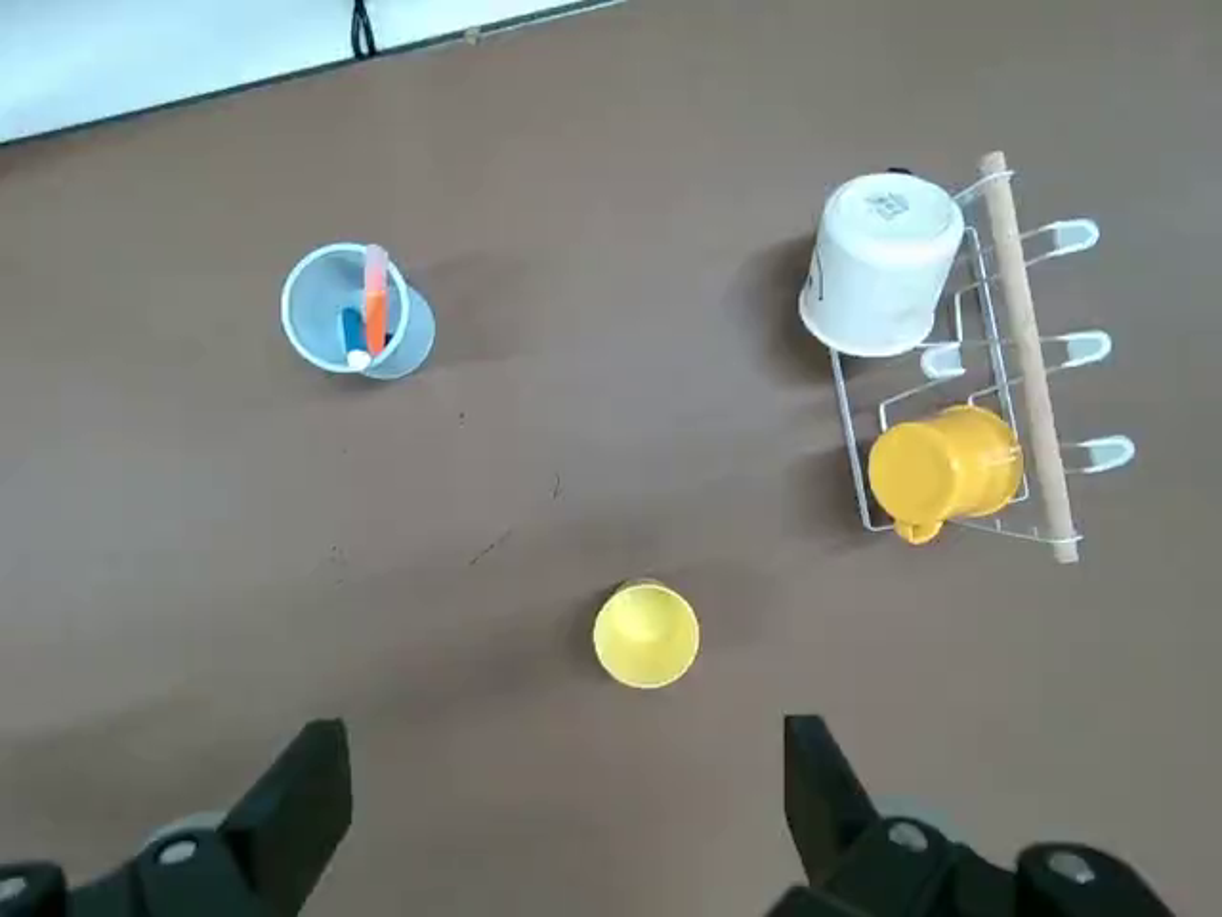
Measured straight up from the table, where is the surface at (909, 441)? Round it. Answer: Approximately 6 inches
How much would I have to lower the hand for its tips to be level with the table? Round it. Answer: Approximately 18 inches
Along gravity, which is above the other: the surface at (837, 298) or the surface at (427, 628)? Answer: The surface at (837, 298)
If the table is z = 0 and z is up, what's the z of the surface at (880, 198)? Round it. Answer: Approximately 5 inches
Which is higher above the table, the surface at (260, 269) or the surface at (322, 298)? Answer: The surface at (322, 298)
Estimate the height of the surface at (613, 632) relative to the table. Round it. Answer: Approximately 2 inches
